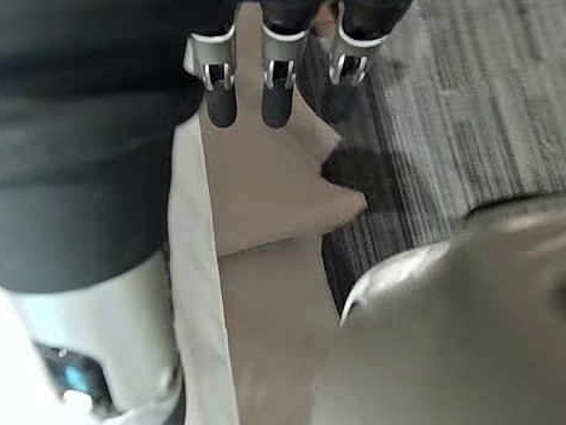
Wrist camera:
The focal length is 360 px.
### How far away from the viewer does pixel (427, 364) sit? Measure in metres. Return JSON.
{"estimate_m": 0.131}

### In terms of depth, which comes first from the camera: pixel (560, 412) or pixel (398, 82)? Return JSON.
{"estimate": "pixel (560, 412)"}

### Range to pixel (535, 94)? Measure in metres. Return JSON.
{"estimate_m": 0.711}

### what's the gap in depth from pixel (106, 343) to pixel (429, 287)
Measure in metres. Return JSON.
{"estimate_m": 0.083}

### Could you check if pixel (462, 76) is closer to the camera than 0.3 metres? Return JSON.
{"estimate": false}

